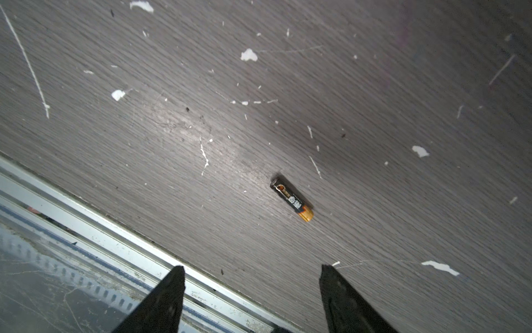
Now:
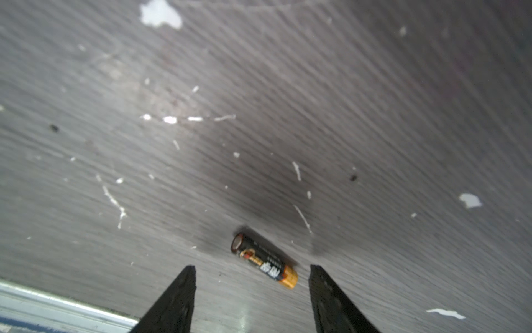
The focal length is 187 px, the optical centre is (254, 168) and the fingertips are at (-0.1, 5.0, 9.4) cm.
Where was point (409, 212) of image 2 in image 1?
[383, 161]
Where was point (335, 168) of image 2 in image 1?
[332, 129]
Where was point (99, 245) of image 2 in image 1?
[186, 189]
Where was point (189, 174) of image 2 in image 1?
[250, 135]
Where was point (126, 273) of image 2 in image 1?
[196, 216]
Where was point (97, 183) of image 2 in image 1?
[198, 142]
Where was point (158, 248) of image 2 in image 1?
[222, 192]
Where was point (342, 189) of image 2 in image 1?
[337, 143]
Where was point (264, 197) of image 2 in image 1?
[291, 150]
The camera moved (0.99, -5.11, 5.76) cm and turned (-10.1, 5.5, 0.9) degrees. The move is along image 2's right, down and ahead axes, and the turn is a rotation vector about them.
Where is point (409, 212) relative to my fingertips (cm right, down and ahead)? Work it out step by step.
In image 1: (383, 161)
Lens distortion: small
Corrected for the turn = (383, 161) rotated by (10.1, -5.5, -0.9) degrees = (360, 127)
Shift in y = 127 - 212 = -85 px
Pixels from centre = 127 - 168 = -41 px
Depth = (focal length × move down - pixels from centre × move ahead) / shift = (187 × (-5.11) - (-41) × 5.76) / (-85) = (-955.57 - (-236.16)) / (-85) = -719.41 / (-85) = 8.5 cm
Right of the camera = (x - centre x) × depth / focal length = (409 - 254) × 8.5 / 187 = 7.0 cm
Down from the camera = (y - centre y) × depth / focal length = (212 - 168) × 8.5 / 187 = 2.0 cm
From the fingertips = (right, down, depth) - fingertips = (7.0, 2.0, 8.5) - (-0.1, 5.0, 9.4) = (7.1, -3.0, -0.9) cm
Would the fingertips close on that exact spot? no
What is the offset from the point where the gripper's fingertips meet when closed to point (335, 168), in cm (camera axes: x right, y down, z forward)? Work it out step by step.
In image 1: (332, 129)
Lens distortion: small
Corrected for the turn = (332, 129) rotated by (10.1, -5.5, -0.9) degrees = (314, 94)
Shift in y = 94 - 168 = -74 px
Pixels from centre = 94 - 168 = -74 px
Depth = (focal length × move down - pixels from centre × move ahead) / shift = (187 × (-5.11) - (-74) × 5.76) / (-74) = (-955.57 - (-426.24)) / (-74) = -529.33 / (-74) = 7.2 cm
Right of the camera = (x - centre x) × depth / focal length = (335 - 254) × 7.2 / 187 = 3.1 cm
Down from the camera = (y - centre y) × depth / focal length = (168 - 168) × 7.2 / 187 = 0.0 cm
From the fingertips = (right, down, depth) - fingertips = (3.1, 0.0, 7.2) - (-0.1, 5.0, 9.4) = (3.2, -5.0, -2.2) cm
Would the fingertips close on that exact spot? no
